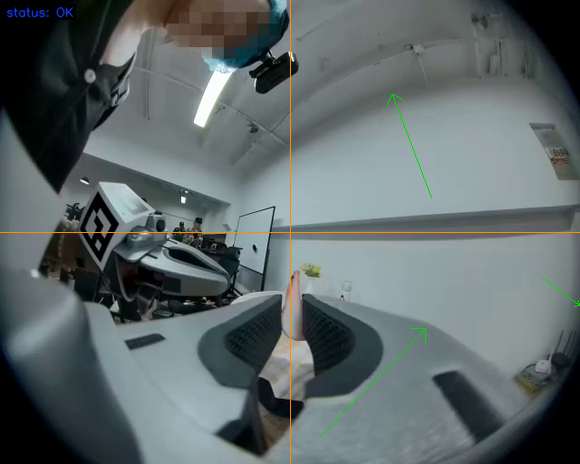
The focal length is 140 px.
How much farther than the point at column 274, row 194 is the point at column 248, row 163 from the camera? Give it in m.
The gap is 1.00 m.
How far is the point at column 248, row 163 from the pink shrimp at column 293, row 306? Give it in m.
My estimate is 3.75 m.
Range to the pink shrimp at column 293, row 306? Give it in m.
0.10 m, roughly.
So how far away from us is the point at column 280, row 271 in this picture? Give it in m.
Approximately 1.94 m.
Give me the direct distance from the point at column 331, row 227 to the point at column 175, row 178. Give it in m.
My estimate is 3.37 m.
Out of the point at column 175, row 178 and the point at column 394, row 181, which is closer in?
The point at column 394, row 181.
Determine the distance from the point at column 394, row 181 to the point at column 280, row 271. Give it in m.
approx 1.74 m
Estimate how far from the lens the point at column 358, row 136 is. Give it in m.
About 1.28 m.
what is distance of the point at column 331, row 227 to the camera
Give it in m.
1.49 m, roughly.
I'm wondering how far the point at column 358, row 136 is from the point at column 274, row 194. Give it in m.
1.49 m or so.
